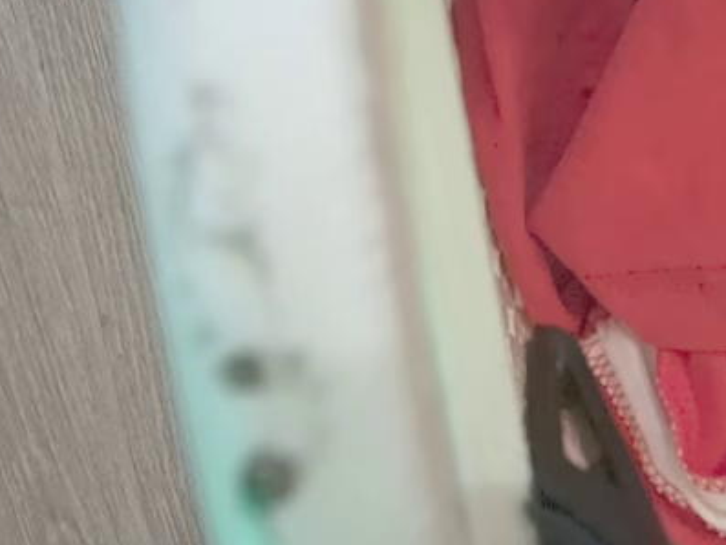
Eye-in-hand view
Tell me how far into the scene the spot at pixel (106, 176) sits, measured from the camera.
Options: 28.6 cm | 79.0 cm | 56.3 cm | 40.1 cm

40.1 cm

Depth check: which is nearer the camera, the spot at pixel (48, 386) or the spot at pixel (624, 240)?
Options: the spot at pixel (624, 240) | the spot at pixel (48, 386)

the spot at pixel (624, 240)

what is distance of the spot at pixel (703, 339) to the camera
Options: 19.9 cm | 13.9 cm

13.9 cm

Which object, the spot at pixel (96, 116) or the spot at pixel (704, 366), has more distance to the camera?
Options: the spot at pixel (704, 366) | the spot at pixel (96, 116)

the spot at pixel (96, 116)

Tell me the distance between the camera and the spot at pixel (503, 44).
Options: 13.9 cm | 8.6 cm | 5.3 cm | 3.2 cm

13.9 cm

